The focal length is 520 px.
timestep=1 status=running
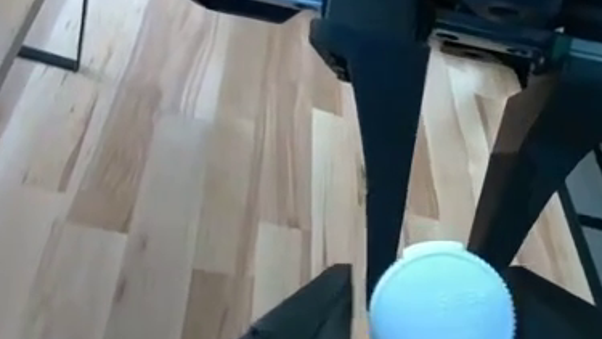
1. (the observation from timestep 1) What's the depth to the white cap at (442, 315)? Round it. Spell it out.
nine centimetres
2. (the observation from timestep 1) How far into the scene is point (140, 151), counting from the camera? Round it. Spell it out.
forty-two centimetres
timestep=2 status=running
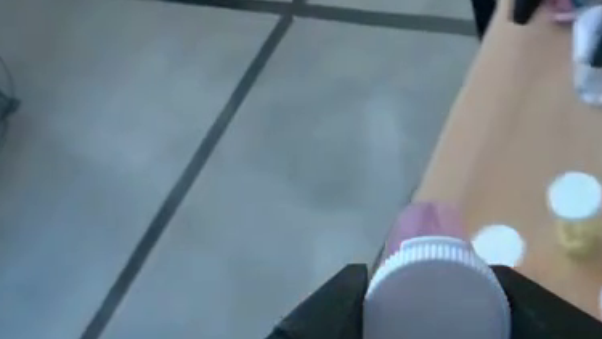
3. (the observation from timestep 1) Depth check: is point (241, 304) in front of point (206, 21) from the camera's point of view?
yes
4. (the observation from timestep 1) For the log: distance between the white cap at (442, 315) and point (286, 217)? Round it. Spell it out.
thirty-four centimetres
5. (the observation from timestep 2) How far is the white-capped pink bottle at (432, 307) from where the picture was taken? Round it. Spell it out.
eight centimetres
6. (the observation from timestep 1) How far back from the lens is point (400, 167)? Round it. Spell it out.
thirteen centimetres
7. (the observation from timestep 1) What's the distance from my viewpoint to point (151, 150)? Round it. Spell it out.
forty-two centimetres
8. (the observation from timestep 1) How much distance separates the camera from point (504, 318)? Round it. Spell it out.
nine centimetres
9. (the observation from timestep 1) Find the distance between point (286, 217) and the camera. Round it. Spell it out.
forty-three centimetres
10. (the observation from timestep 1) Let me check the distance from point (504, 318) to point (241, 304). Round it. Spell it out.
thirty centimetres
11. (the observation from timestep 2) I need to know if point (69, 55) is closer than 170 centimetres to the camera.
no
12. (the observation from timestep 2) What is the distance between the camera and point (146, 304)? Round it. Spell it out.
one hundred seventy-eight centimetres
